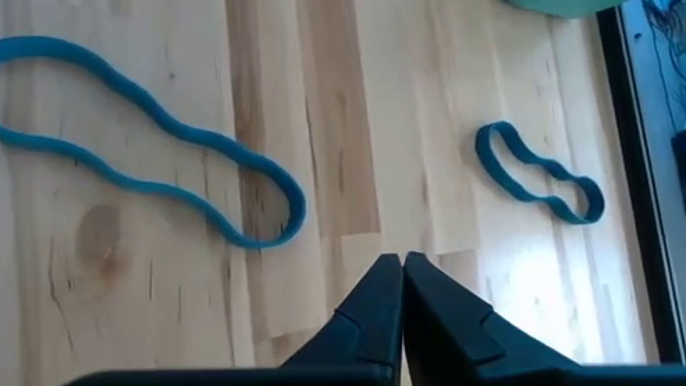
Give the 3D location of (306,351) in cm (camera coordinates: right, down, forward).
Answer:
(-0.5, 2.2, 6.2)

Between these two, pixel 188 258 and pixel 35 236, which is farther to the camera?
pixel 188 258

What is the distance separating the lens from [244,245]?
0.758ft

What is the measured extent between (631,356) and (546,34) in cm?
31.0

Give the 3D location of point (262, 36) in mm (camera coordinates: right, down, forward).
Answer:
(-46, -89, 261)

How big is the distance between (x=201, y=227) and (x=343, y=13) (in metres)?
0.166

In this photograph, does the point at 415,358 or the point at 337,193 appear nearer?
the point at 415,358

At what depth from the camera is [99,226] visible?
20.3cm

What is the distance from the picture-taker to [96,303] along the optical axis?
198 mm

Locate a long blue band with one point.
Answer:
(118,140)

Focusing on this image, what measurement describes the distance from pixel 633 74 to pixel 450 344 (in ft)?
1.652

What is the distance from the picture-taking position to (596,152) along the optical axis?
427 millimetres

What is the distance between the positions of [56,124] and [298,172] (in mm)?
117

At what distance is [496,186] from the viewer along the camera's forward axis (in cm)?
34.4

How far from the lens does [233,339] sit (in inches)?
8.85

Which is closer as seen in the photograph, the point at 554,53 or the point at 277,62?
the point at 277,62

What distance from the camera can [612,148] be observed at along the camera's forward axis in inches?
17.46

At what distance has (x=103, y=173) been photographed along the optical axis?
8.07 inches
